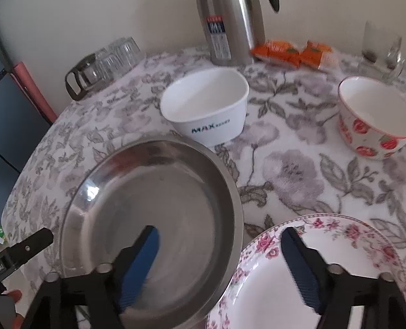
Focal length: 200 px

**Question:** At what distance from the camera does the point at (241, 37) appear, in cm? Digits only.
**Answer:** 32.1

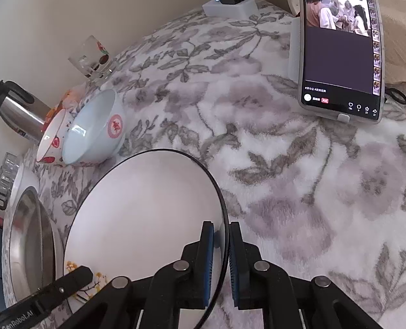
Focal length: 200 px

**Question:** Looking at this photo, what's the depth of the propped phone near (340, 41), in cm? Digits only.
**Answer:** 11.1

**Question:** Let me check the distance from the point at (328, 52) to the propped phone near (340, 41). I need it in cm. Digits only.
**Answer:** 1.7

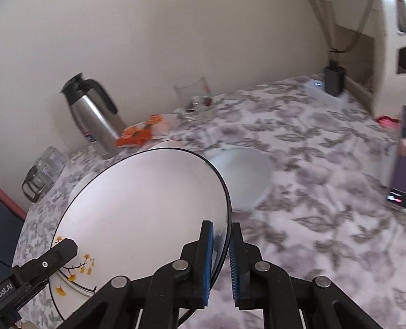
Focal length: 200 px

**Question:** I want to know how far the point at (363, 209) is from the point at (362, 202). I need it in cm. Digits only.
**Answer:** 1.3

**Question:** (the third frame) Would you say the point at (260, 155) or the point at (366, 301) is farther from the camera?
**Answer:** point at (260, 155)

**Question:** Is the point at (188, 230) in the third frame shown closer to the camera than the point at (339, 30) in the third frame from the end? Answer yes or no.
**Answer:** Yes

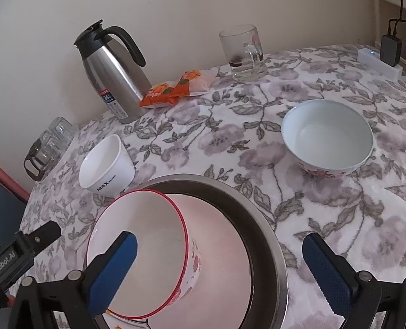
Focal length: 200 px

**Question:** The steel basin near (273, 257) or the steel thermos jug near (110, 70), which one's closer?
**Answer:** steel basin

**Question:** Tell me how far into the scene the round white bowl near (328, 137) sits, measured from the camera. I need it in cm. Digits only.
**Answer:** 22.2

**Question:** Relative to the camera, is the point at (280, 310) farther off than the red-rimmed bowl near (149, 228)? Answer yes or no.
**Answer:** No

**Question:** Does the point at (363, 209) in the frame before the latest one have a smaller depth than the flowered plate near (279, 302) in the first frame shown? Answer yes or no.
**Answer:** No

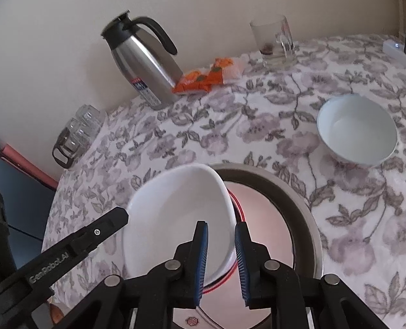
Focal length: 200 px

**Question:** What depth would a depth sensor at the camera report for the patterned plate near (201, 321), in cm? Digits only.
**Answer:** 17.1

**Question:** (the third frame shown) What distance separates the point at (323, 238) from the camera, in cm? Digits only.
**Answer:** 22.5

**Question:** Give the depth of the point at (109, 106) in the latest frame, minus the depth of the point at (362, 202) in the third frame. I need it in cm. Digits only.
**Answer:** 50.0

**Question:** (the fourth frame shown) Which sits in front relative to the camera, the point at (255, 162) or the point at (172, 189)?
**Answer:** point at (172, 189)

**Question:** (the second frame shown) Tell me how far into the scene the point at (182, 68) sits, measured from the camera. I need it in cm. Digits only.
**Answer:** 27.1

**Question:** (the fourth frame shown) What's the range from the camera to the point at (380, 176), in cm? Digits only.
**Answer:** 17.8

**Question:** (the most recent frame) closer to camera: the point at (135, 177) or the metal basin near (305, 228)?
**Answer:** metal basin near (305, 228)

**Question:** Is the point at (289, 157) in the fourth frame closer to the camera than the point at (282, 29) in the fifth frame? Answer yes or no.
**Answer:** Yes

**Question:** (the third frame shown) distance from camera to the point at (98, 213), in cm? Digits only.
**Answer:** 19.0

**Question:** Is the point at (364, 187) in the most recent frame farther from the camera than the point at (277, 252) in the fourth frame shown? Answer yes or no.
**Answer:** Yes

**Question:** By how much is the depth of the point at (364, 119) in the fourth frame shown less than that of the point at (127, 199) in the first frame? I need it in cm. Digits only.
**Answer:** 6.9

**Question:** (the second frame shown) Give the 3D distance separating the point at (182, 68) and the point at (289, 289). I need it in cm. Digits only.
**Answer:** 29.3

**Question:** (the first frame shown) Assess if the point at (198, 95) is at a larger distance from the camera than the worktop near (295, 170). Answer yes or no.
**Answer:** Yes

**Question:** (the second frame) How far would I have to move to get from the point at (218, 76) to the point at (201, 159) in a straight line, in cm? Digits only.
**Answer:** 11.2

